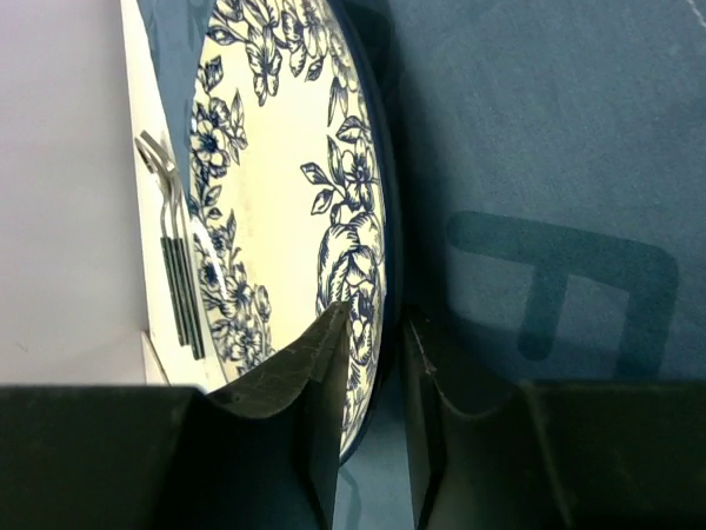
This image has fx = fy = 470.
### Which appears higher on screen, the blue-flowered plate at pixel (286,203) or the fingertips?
the blue-flowered plate at pixel (286,203)

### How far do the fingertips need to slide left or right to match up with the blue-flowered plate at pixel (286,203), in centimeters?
4.1 cm left

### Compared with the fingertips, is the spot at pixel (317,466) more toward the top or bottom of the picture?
bottom

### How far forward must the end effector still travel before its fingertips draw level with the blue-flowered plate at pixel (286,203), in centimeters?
roughly 7.6 cm

